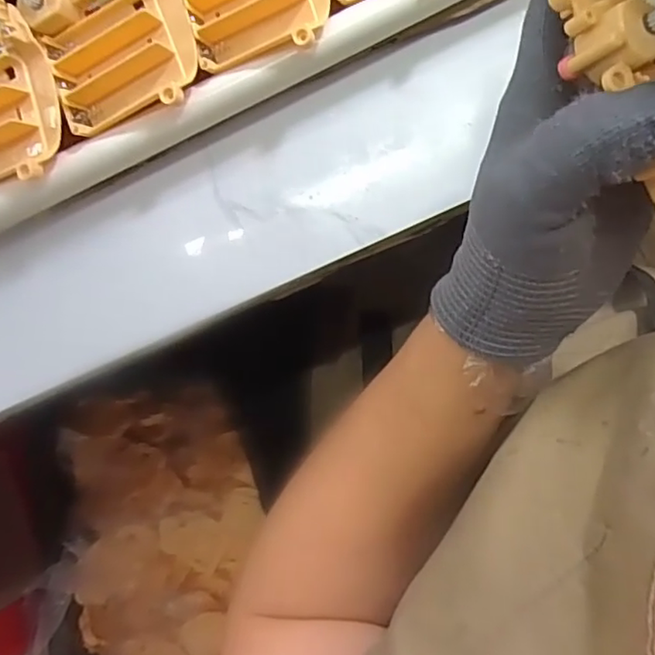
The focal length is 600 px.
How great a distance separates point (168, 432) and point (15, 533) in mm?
285

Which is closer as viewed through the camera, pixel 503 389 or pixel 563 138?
pixel 563 138

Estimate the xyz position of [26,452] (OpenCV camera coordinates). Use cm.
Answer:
(-43.8, 17.6, 94.6)

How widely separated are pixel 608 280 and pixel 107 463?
2.812ft

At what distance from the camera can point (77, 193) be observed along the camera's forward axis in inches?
11.51

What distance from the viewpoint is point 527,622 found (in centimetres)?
17.5

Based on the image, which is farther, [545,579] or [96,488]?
[96,488]

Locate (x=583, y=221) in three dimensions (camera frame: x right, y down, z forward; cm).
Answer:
(7.9, -3.3, 17.7)

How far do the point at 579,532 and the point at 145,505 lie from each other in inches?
32.60

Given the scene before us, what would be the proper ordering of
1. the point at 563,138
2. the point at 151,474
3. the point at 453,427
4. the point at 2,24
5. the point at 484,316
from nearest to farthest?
the point at 563,138
the point at 484,316
the point at 453,427
the point at 2,24
the point at 151,474

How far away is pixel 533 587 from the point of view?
0.182 metres

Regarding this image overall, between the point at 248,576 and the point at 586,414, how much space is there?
0.564ft

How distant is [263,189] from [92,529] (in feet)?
2.577

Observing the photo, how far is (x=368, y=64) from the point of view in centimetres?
28.9

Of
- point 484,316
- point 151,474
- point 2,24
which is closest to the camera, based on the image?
point 484,316

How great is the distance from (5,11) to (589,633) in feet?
1.072

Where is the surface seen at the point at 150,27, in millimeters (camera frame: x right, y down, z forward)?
(-81, -139, 268)

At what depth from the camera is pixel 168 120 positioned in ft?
0.898

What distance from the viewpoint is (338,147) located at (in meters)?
0.294

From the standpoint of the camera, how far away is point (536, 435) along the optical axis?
0.217m

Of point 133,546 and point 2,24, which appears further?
point 133,546

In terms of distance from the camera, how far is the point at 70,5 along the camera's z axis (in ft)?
0.883

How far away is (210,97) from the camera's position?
274mm
